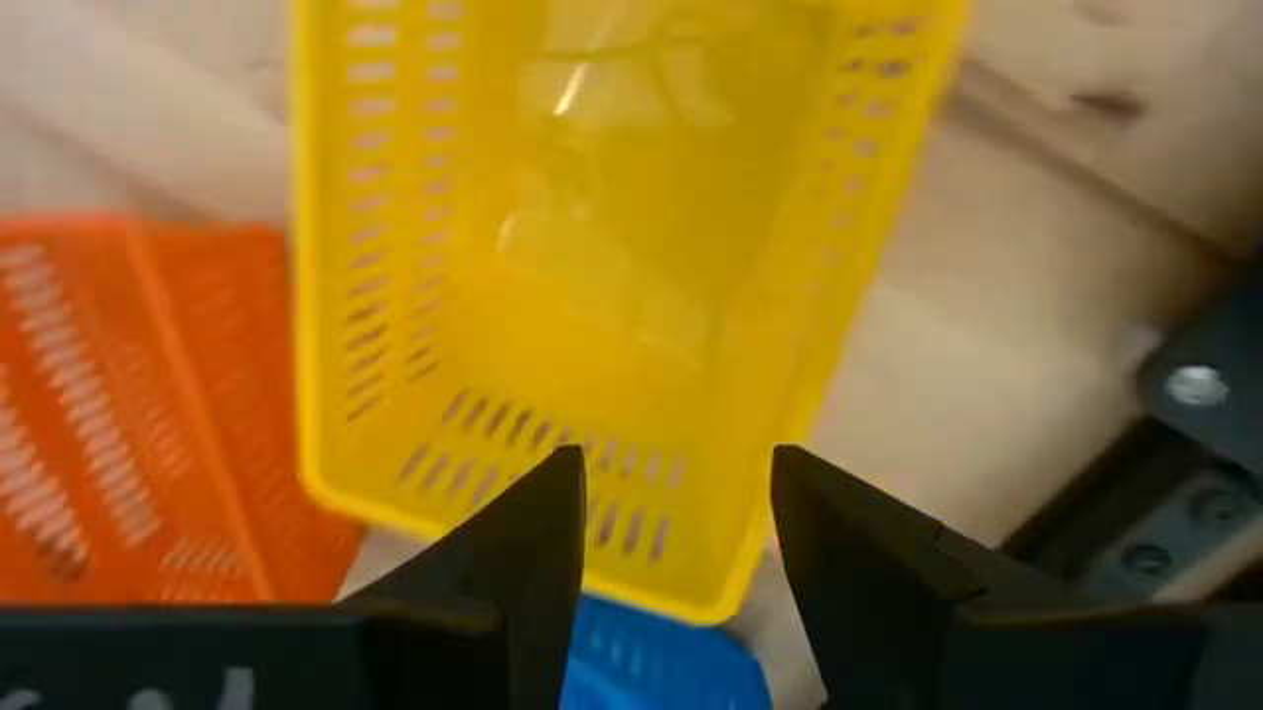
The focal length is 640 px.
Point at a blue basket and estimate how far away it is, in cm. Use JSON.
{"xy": [652, 663], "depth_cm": 19.7}
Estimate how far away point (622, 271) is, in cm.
18.3
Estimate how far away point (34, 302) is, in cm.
21.0
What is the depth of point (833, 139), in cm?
14.3
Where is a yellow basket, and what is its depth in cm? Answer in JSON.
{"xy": [602, 170], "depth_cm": 17.3}
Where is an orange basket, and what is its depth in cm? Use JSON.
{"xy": [160, 513], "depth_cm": 26.2}
